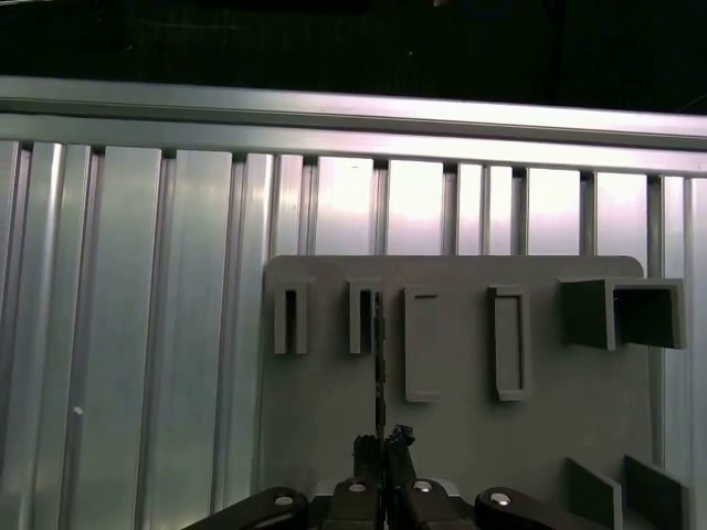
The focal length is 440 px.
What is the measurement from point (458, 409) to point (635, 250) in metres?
0.14

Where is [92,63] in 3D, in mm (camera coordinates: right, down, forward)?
(-618, -495, 1030)

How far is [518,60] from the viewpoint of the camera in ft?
3.51

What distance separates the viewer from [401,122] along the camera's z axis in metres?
0.25

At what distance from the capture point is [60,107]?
0.24 m

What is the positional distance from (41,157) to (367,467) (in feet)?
0.79

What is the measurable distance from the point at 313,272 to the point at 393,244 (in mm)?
47

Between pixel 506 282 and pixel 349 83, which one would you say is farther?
pixel 349 83

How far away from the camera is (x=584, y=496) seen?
21.6 centimetres

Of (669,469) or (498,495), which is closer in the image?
(498,495)

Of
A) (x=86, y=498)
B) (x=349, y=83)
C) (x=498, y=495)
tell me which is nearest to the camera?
(x=498, y=495)

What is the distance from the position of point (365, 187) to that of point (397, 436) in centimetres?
13.9

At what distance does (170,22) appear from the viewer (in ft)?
3.42

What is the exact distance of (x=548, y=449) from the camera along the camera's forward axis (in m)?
0.23

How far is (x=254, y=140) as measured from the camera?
0.24 meters

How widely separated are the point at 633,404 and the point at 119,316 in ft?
0.93

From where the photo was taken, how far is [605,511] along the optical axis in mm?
199

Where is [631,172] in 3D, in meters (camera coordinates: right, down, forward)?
(0.162, -0.057, 0.251)

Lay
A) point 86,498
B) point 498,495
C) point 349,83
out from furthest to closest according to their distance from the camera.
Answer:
point 349,83
point 86,498
point 498,495

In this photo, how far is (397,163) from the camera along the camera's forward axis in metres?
0.24

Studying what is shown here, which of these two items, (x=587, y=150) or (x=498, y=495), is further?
(x=587, y=150)

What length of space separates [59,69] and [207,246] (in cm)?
110.2

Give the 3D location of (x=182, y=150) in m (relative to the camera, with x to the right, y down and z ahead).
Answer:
(-0.094, -0.067, 0.242)
